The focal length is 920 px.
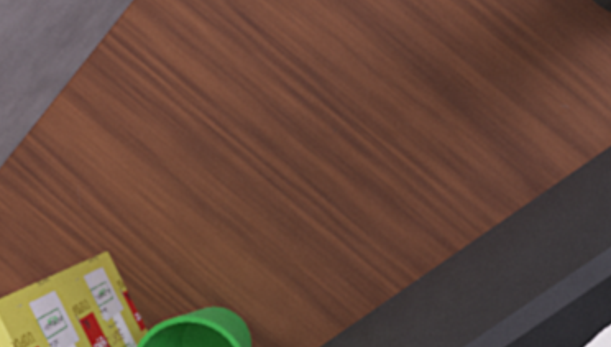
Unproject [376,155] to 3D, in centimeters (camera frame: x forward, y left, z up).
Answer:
(60.1, -4.7, 1.2)

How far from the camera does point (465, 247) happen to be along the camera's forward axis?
1.947 feet

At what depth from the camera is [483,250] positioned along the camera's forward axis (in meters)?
0.54

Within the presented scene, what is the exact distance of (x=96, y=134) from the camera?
616mm

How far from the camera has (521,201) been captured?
0.59 meters

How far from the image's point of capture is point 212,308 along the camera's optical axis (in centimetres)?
60.3

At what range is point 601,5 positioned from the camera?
0.57 metres

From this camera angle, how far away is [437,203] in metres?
0.60

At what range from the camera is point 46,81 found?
1106 millimetres

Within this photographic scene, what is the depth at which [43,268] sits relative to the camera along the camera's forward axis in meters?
0.62
